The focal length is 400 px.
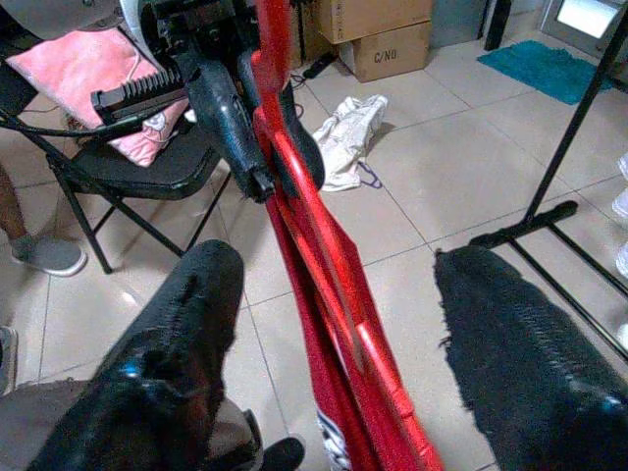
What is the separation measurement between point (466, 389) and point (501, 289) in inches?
0.83

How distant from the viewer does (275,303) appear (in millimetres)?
1054

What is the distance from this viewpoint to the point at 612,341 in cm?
88.3

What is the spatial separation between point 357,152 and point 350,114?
6.82 inches

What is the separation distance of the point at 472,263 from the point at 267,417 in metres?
0.903

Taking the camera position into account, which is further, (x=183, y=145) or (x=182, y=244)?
(x=182, y=244)

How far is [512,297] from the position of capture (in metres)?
0.073

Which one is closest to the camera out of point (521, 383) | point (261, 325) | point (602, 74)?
point (521, 383)

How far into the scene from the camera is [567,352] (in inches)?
2.43

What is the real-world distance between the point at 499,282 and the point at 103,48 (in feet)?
3.386

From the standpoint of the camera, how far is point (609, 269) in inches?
40.15

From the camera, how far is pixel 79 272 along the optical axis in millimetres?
1199

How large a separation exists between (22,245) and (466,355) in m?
1.507

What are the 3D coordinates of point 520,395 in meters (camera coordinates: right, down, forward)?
(0.034, 0.027, 0.064)

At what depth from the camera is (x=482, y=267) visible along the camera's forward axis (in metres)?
0.087

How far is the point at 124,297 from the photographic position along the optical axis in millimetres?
1129

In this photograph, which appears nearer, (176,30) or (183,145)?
(176,30)

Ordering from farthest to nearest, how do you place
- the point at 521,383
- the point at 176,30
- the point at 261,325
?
the point at 261,325, the point at 176,30, the point at 521,383

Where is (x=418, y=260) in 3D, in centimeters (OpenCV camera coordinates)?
(28.6, 8.1, 109.1)

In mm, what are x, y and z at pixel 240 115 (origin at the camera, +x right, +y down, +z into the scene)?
(-24, -38, 132)

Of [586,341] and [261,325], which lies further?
[261,325]

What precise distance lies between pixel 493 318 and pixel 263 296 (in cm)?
102.3

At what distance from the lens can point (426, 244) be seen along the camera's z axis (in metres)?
1.121
